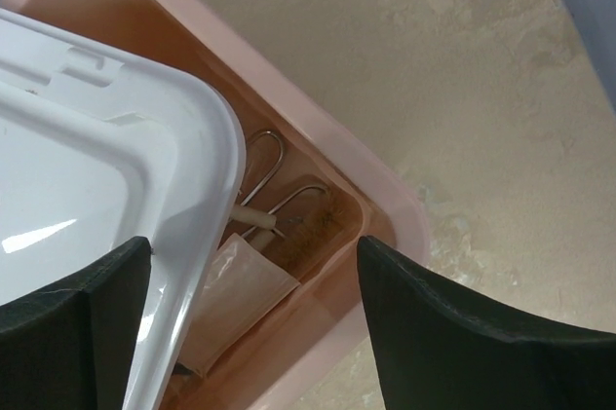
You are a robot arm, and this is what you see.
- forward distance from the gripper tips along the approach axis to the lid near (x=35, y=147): 4 centimetres.
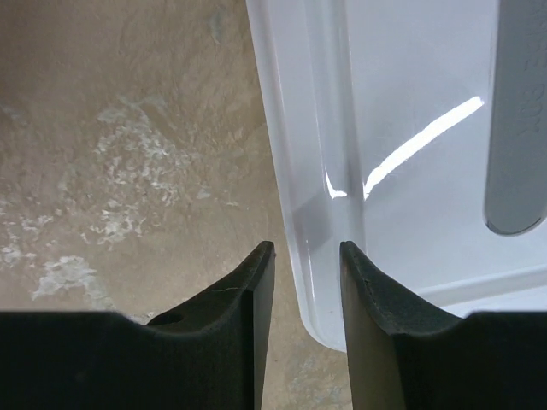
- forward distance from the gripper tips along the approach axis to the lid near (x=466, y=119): 5 centimetres.
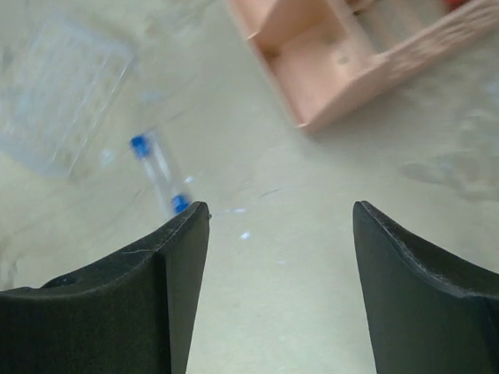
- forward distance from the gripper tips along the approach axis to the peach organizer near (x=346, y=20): 14 centimetres.
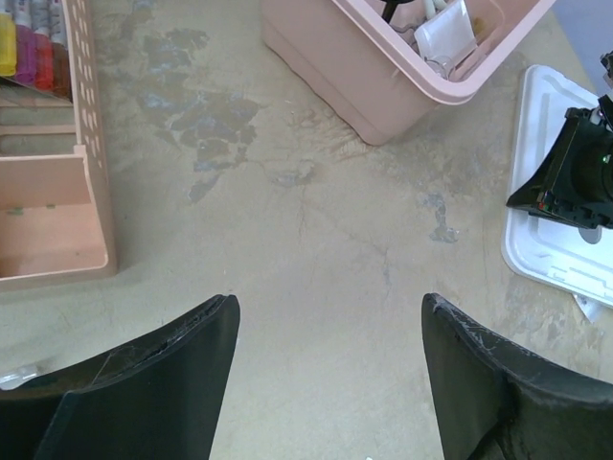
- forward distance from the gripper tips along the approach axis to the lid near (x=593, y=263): 22 centimetres.
